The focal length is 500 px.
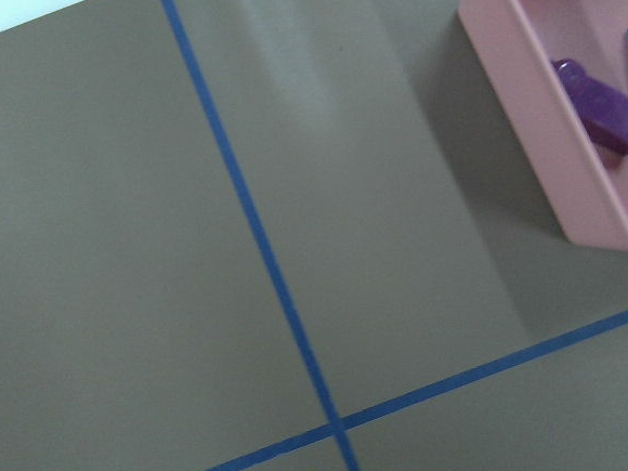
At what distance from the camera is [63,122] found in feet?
1.38

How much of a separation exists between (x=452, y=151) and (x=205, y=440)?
0.30 meters

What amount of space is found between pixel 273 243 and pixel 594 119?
0.26m

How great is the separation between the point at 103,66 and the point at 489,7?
0.31 m

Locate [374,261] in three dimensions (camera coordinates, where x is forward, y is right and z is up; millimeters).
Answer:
(405, 48, -21)

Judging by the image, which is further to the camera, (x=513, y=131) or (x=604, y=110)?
(x=513, y=131)

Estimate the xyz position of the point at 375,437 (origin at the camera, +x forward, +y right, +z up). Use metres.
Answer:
(0.397, 0.048, -0.160)

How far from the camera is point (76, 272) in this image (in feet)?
1.36

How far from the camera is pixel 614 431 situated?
0.39 m

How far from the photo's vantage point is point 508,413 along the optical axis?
39.4 centimetres

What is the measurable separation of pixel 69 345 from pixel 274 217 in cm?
19.5

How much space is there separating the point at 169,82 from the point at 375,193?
0.633 ft

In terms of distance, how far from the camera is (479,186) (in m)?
0.40

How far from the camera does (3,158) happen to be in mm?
421

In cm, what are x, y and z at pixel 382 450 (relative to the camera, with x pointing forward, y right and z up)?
(39.6, 5.4, -17.0)

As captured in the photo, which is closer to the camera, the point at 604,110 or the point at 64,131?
the point at 604,110

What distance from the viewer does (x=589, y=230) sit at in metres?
0.35

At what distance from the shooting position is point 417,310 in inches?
15.79

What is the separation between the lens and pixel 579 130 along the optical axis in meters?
0.31

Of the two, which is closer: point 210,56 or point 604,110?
point 604,110

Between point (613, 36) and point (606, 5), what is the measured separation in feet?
0.09
